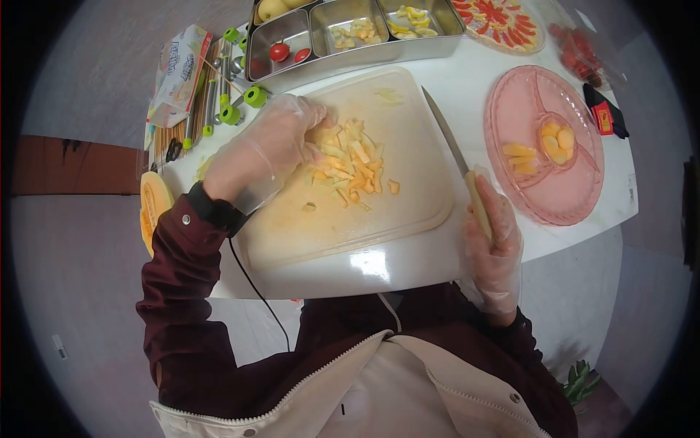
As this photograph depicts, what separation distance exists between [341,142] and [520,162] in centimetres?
25.8

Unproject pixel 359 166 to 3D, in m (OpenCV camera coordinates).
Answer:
(0.004, -0.060, 0.288)

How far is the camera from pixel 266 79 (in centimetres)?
27.0

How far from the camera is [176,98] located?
274 millimetres

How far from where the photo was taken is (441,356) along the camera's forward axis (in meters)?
0.152

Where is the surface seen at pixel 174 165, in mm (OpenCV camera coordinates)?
(-401, -106, 369)

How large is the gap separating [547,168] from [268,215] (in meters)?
0.415

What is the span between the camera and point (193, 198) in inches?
7.62

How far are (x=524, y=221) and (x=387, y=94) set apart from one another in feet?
0.875

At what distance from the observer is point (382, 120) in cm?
28.4

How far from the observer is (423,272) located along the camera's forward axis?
0.296 meters

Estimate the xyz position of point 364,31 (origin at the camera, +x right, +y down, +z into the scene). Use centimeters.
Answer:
(1.4, -29.4, 27.7)

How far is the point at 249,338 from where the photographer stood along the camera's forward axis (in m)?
1.203

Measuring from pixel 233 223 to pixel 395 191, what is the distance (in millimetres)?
206

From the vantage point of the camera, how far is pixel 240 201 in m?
0.231

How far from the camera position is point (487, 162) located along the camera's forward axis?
0.264m

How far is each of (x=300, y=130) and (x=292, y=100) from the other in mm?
40

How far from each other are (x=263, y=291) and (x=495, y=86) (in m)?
0.483
